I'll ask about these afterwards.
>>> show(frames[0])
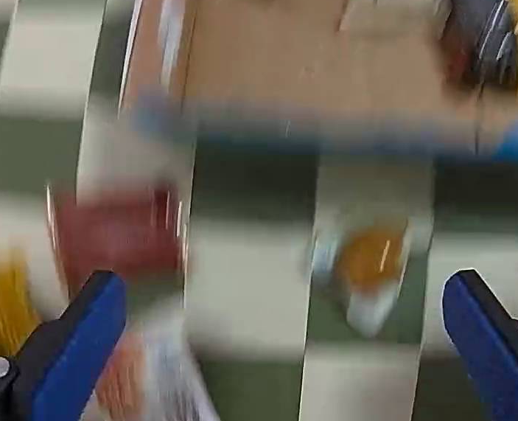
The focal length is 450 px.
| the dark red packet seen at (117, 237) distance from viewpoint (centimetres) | 28 |
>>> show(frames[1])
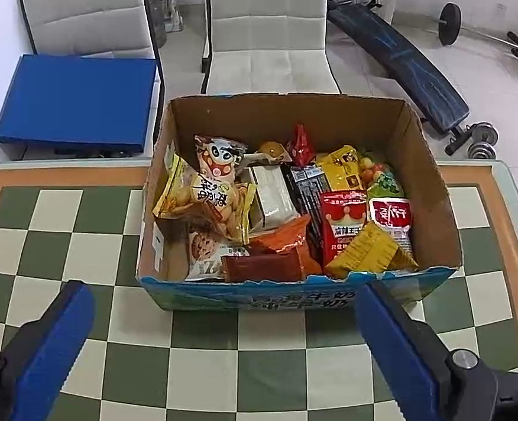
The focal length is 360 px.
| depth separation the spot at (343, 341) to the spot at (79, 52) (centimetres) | 54 |
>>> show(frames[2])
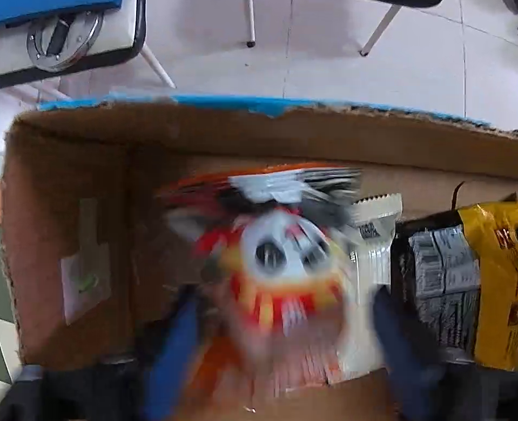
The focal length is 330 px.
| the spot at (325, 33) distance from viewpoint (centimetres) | 84 |
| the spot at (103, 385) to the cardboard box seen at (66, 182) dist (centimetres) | 8 |
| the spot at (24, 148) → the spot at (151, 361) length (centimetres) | 8 |
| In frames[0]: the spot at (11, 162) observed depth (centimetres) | 29 |
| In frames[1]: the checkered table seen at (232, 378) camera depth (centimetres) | 39 |
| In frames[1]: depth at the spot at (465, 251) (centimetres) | 47 |
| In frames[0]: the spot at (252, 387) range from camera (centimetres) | 29 |
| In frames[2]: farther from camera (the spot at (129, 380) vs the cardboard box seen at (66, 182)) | cardboard box seen at (66, 182) |
